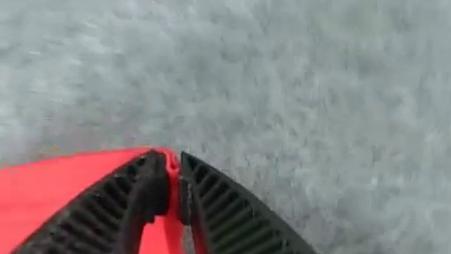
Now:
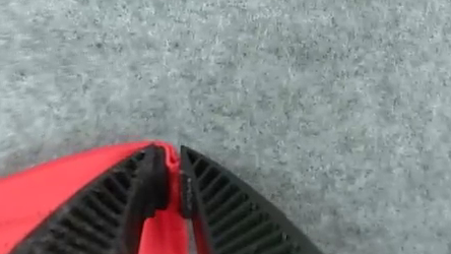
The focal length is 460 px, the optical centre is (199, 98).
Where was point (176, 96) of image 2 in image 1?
[279, 83]
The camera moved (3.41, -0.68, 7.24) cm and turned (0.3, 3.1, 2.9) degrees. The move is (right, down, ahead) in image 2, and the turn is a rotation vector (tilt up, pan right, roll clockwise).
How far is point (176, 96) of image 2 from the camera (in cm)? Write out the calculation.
Match in image 1: (279, 83)
Lens distortion: small
Without the rotation = (279, 83) rotated by (-0.3, -3.1, -2.9) degrees = (253, 82)
Parallax in x = 253 − 176 = 77 px
Pixels from centre = 253 − 199 = 54 px
Depth = (focal length × move right − pixels from centre × move ahead) / parallax = (460 × 3.41 − 54 × 7.24) / 77 = (1568.6 − 390.96) / 77 = 1177.64 / 77 = 15.3 cm
